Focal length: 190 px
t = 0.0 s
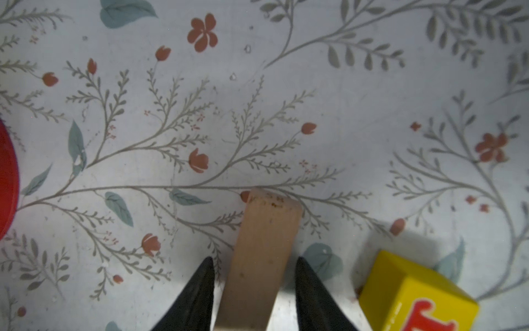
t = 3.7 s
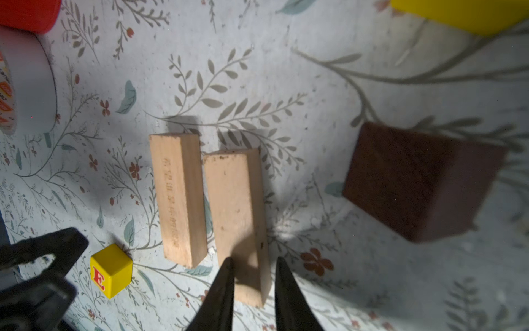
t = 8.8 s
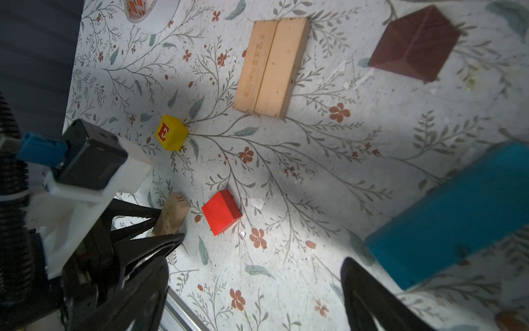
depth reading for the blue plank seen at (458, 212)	101 millimetres
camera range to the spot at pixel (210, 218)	183 millimetres
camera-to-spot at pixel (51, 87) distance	445 millimetres
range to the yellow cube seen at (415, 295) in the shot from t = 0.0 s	72 millimetres
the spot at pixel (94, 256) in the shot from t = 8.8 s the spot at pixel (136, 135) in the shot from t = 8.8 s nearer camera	The spot at pixel (94, 256) in the shot from t = 8.8 s
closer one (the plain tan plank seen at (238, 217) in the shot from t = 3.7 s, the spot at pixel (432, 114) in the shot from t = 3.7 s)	The spot at pixel (432, 114) in the shot from t = 3.7 s
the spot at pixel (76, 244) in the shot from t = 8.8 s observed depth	131 millimetres
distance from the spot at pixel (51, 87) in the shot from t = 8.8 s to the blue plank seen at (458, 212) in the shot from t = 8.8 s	717 millimetres
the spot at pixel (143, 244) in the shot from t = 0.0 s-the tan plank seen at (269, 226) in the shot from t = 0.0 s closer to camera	The tan plank seen at (269, 226) in the shot from t = 0.0 s
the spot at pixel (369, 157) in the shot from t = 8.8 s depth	133 millimetres
